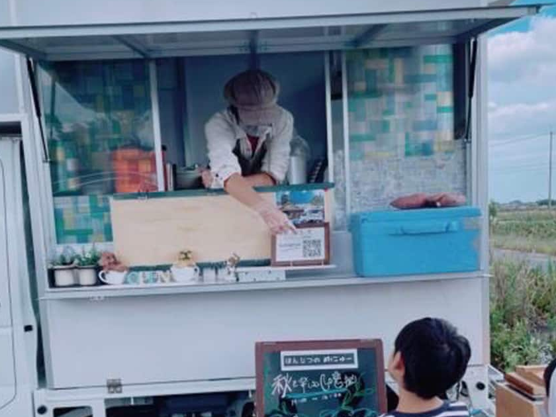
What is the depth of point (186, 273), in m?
3.045
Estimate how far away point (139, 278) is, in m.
3.074
